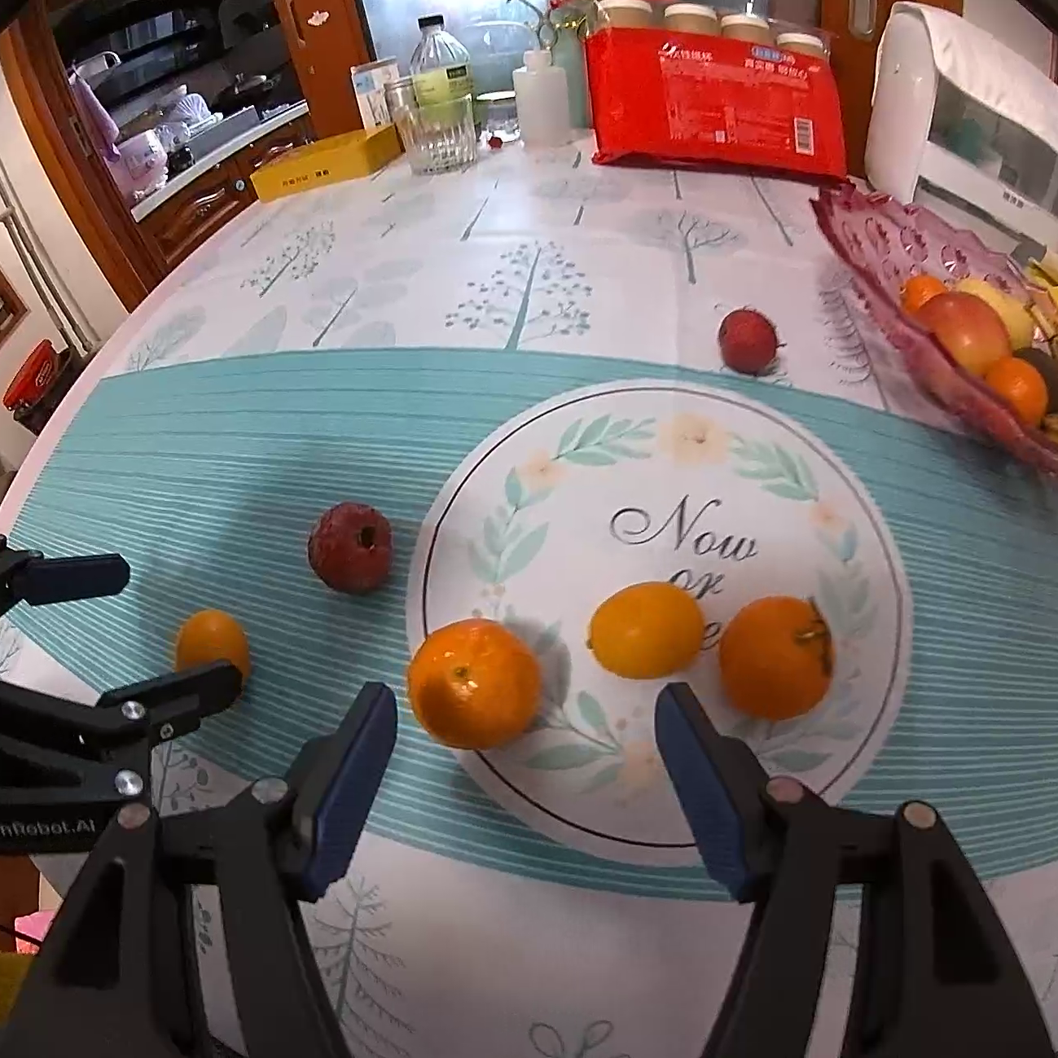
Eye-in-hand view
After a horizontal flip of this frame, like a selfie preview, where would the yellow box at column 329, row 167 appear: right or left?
Right

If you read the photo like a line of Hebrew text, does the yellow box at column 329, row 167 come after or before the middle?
After

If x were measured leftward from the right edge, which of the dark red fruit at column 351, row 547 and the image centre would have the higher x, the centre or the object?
The object

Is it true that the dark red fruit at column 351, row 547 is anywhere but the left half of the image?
No

